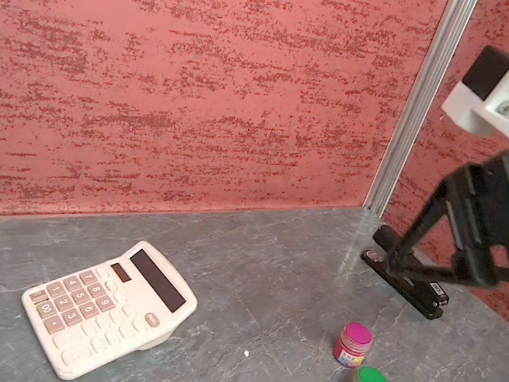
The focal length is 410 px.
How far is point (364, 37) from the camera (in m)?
0.677
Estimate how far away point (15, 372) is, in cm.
35.9
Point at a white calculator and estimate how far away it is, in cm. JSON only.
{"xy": [108, 311], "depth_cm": 41.6}
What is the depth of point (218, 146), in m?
0.659
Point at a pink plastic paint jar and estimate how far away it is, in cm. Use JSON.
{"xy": [353, 344], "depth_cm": 45.7}
